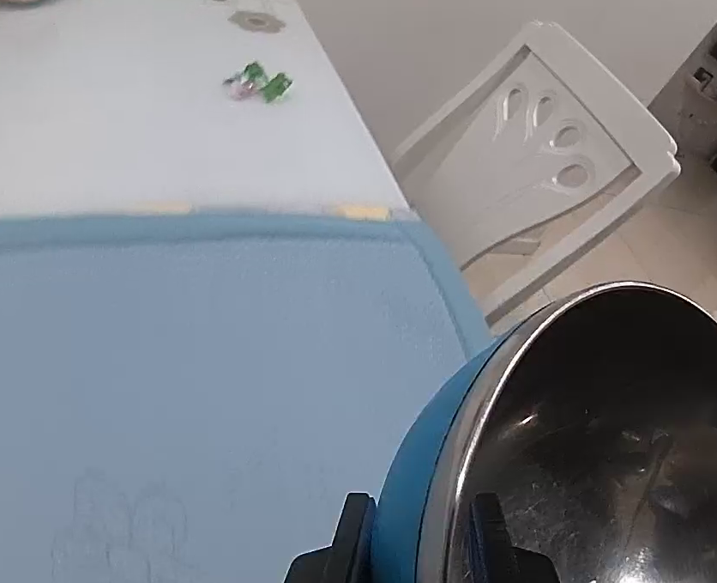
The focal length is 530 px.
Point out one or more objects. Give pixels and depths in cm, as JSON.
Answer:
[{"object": "blue mat", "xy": [86, 385], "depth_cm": 28.8}]

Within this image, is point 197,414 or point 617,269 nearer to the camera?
point 197,414

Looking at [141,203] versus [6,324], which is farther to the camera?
[141,203]

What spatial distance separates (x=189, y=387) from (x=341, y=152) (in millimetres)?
319

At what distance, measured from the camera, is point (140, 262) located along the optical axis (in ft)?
1.169

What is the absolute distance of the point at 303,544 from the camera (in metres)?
0.274

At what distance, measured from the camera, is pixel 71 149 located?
0.420 meters

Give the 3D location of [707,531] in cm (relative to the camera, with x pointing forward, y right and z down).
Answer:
(12.1, 10.5, 7.0)

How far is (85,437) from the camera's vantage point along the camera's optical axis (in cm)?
26.9

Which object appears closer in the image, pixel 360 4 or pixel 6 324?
pixel 6 324

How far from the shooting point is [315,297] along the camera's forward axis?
0.389 meters

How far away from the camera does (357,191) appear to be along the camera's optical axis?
50.7 cm

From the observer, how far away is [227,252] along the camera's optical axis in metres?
0.388

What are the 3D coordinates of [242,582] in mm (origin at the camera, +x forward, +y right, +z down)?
(249, -67, 154)

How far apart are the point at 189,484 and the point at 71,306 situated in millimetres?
145

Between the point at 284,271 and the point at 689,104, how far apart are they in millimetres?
3940

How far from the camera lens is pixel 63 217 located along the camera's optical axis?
1.167 feet

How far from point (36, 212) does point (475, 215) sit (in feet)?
1.891
